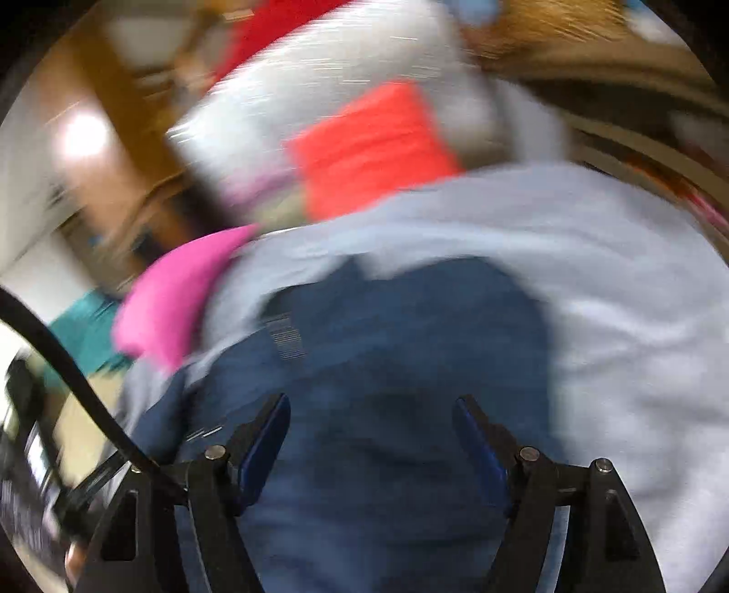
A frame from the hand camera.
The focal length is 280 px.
### Who's farther from the camera here, the spot at pixel (593, 265) or the spot at pixel (537, 261)? Reply in plain English.
The spot at pixel (537, 261) lies farther out.

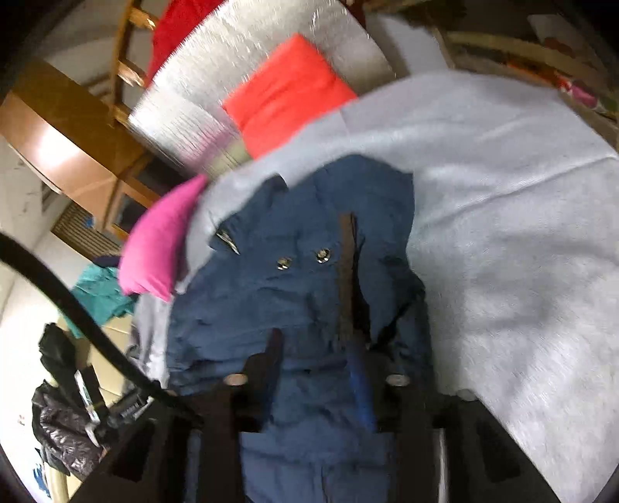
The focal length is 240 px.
### Who's farther from the camera here, the spot at pixel (286, 425) or the spot at pixel (472, 304)? Reply in plain English.
The spot at pixel (286, 425) lies farther out.

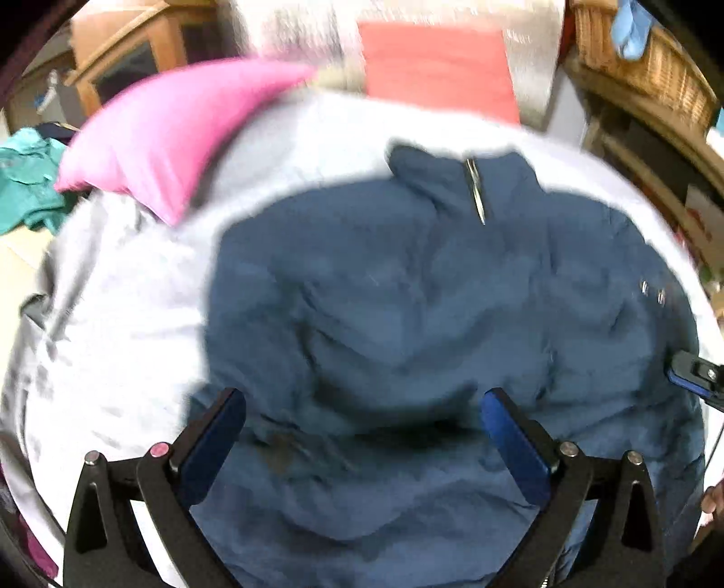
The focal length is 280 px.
### Who's farther from the camera here, the spot at pixel (171, 227) or the spot at pixel (508, 208)? Reply in plain English.
The spot at pixel (171, 227) lies farther out.

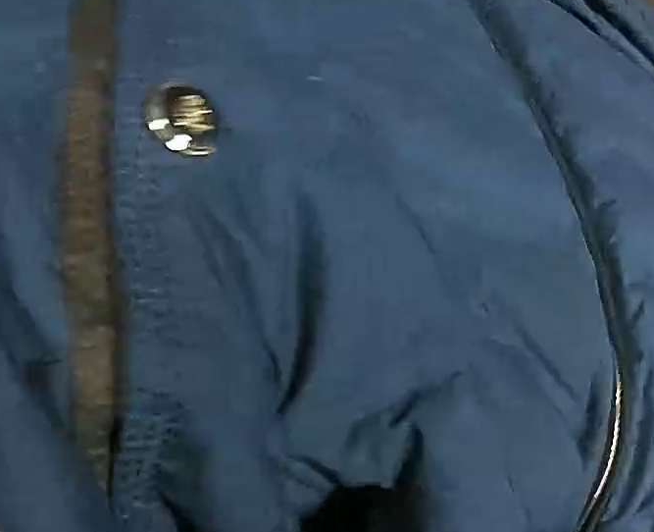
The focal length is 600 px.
### Who's farther from the camera here, the spot at pixel (380, 72) or the spot at pixel (242, 425)? Reply in plain English.
The spot at pixel (380, 72) lies farther out.

